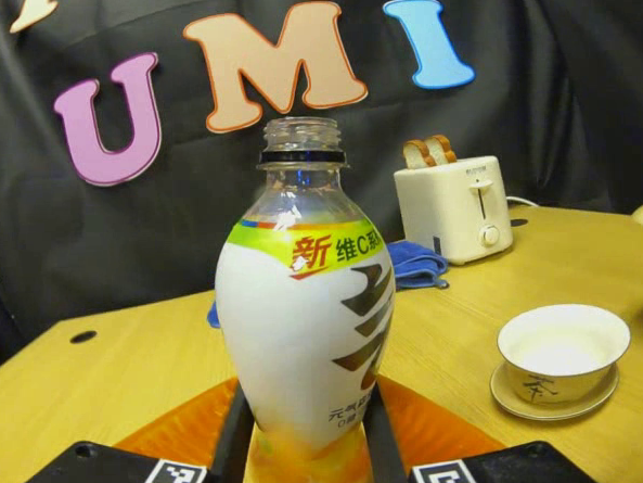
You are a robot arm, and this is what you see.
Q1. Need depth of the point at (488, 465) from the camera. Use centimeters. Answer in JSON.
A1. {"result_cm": 6.3}

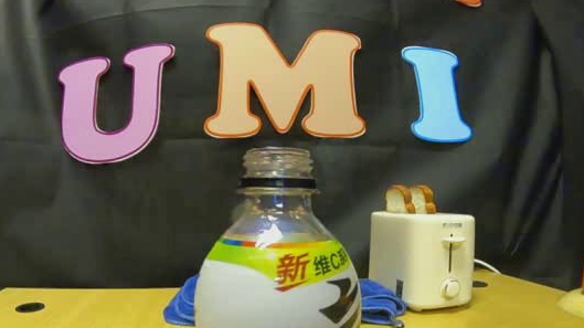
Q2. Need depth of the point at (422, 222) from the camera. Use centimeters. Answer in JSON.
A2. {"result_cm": 47.2}

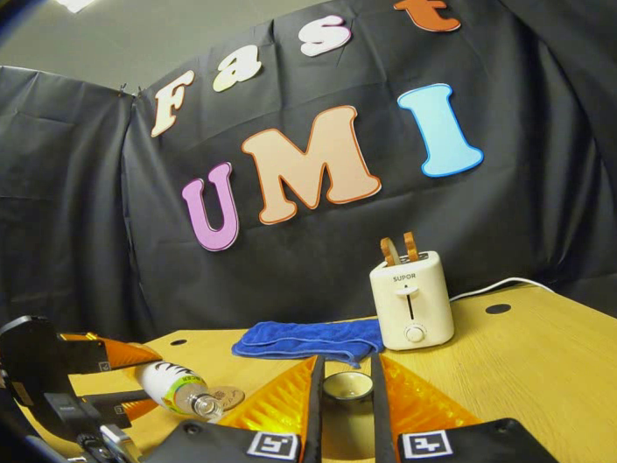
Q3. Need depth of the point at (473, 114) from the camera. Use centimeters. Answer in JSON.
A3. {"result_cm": 60.7}

